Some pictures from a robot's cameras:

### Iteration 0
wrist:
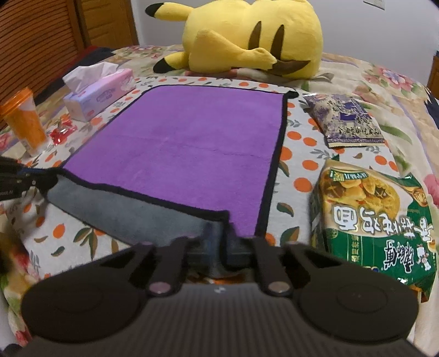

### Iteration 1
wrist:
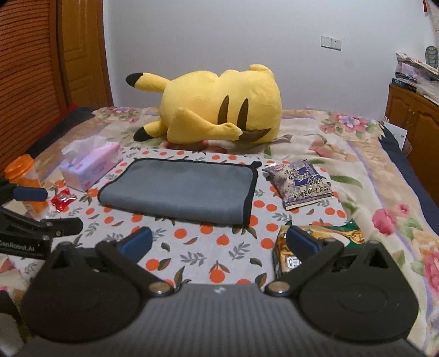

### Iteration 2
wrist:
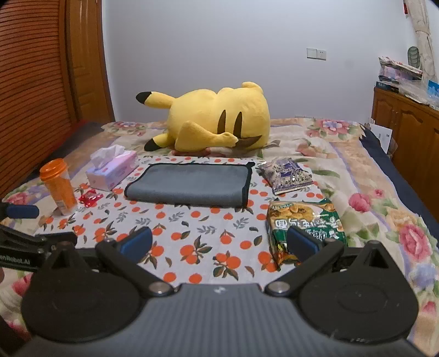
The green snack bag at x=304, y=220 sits 0.337 metres from the camera.
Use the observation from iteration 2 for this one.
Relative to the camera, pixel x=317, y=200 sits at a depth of 0.437 metres.
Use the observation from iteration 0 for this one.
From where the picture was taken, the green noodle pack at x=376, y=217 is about 0.129 metres away.
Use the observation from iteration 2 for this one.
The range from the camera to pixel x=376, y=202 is 0.437 metres.
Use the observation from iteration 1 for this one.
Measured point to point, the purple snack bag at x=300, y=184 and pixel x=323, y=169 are 0.156 metres apart.
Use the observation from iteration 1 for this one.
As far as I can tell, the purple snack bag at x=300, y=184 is 0.373 metres from the camera.
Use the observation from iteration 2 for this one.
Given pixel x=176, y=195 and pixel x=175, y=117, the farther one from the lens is pixel x=175, y=117.
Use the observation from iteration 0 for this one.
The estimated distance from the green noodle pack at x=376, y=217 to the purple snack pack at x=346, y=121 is 0.177 metres.
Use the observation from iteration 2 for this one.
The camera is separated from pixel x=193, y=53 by 1.488 metres.
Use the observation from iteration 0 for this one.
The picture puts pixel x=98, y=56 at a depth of 0.667 metres.
